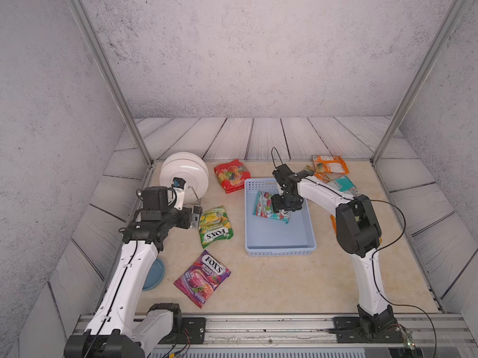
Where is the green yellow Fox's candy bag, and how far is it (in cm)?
(215, 225), 97.1 cm
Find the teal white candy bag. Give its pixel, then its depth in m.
(343, 183), 1.116 m
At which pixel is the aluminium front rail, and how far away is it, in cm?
(257, 332), 75.8 cm
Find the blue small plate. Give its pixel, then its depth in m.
(156, 270), 0.865 m
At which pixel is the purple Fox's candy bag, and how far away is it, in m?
(197, 282), 0.824 m
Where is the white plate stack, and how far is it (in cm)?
(192, 168), 96.6 cm
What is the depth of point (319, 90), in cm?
98.2
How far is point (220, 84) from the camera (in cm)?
96.2
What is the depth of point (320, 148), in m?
1.214
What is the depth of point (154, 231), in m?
0.534
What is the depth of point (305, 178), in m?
0.730
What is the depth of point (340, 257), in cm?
90.5
